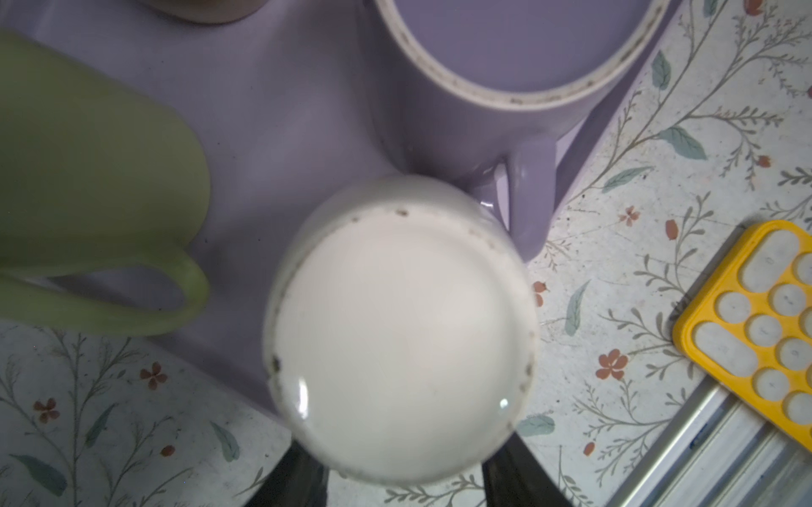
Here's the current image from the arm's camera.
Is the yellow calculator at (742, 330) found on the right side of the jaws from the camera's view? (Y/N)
Y.
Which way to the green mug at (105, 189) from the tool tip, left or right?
left
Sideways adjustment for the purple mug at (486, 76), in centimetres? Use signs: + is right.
+2.0
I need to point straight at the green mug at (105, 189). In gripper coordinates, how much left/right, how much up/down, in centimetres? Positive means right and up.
[-10.2, +6.2]
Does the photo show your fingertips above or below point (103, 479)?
Above.
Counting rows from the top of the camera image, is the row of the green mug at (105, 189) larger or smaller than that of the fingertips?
Smaller.
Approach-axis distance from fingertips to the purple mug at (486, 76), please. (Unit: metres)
0.016
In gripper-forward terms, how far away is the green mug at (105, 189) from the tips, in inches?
1.5
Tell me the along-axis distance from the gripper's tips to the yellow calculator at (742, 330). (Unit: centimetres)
5.7
